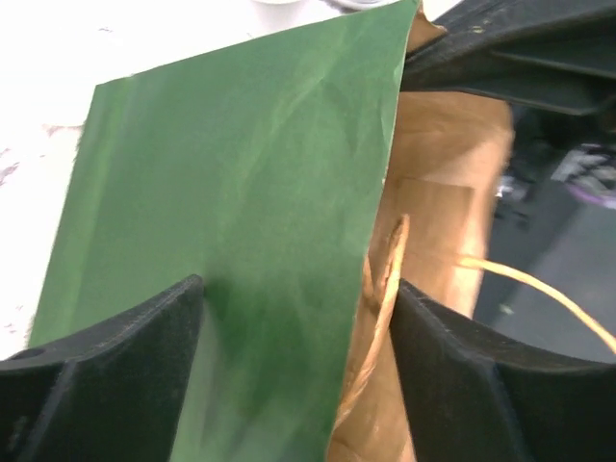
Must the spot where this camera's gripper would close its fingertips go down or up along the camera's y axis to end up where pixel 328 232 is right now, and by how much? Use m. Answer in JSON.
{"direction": "up", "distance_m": 0.020}

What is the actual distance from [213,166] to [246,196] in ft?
0.090

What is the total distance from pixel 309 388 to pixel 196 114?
12.9cm

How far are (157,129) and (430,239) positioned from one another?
15.5 centimetres

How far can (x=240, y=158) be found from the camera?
148 millimetres

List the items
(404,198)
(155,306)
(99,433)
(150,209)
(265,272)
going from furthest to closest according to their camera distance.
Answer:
(404,198)
(150,209)
(265,272)
(155,306)
(99,433)

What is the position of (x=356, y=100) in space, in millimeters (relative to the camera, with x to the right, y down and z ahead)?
(14, -42, 118)

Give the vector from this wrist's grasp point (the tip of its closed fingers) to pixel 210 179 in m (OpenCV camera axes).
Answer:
(-0.036, -0.042, 0.009)

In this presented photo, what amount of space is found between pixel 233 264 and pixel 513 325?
353 millimetres

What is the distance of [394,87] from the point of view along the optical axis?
110mm

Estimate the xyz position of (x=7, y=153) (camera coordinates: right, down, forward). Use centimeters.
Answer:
(-28.3, -7.6, 34.7)

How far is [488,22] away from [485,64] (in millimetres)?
16

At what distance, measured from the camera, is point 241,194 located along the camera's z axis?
0.472 ft

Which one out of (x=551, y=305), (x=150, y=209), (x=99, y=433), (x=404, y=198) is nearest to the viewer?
(x=99, y=433)

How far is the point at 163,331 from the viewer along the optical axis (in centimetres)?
11.0

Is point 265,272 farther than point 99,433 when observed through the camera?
Yes

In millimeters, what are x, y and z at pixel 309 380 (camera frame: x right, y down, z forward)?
(0, 43, 113)

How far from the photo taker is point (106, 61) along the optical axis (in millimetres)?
353

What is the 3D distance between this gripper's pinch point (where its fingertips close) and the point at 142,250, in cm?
8.4

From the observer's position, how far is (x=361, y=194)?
0.364ft

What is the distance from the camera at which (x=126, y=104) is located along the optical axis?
0.742 ft

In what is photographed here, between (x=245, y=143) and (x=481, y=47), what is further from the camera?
(x=245, y=143)

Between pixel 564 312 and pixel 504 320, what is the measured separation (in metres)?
0.066

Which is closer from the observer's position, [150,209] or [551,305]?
[150,209]

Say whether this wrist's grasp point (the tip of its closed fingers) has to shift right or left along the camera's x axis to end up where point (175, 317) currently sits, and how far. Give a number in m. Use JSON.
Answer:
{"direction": "left", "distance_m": 0.037}

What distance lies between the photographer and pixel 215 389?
136mm

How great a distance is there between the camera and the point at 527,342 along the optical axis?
38.8 cm
